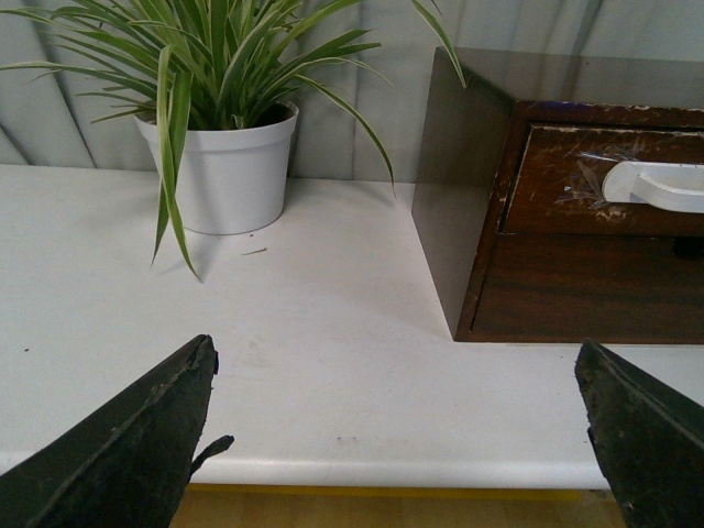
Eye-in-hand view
How far does the handle at <666, 186> lie from the point of view of this shot?
=> roughly 275mm
left or right to line up w/ the handle at <666, 186>?
=> right
